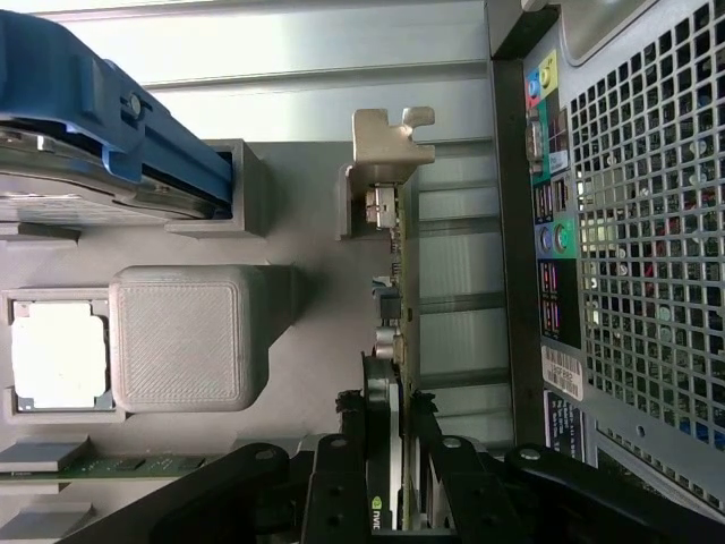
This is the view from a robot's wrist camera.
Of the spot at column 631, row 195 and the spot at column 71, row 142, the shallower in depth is the spot at column 71, row 142.
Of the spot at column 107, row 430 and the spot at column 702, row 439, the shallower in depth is the spot at column 702, row 439.
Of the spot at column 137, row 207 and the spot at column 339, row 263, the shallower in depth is the spot at column 137, row 207.
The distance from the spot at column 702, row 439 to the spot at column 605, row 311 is 5.3cm.
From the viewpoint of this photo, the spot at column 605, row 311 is 16.1cm away.
